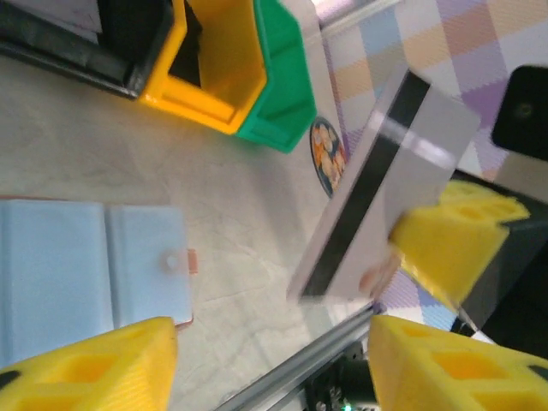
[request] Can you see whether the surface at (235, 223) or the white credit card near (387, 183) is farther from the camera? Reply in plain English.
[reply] When the surface at (235, 223) and the white credit card near (387, 183) are compared by camera distance, the farther is the surface at (235, 223).
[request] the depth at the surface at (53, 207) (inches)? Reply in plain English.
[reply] From the lens, the surface at (53, 207) is about 8.2 inches away.
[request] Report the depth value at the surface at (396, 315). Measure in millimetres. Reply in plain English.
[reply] The estimated depth of the surface at (396, 315) from the camera is 762 millimetres.
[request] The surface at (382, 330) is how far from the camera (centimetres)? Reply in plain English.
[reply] The distance between the lens and the surface at (382, 330) is 8.3 centimetres.
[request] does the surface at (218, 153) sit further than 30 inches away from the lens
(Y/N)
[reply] N
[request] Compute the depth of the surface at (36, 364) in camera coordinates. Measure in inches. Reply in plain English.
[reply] The surface at (36, 364) has a depth from the camera of 2.6 inches.
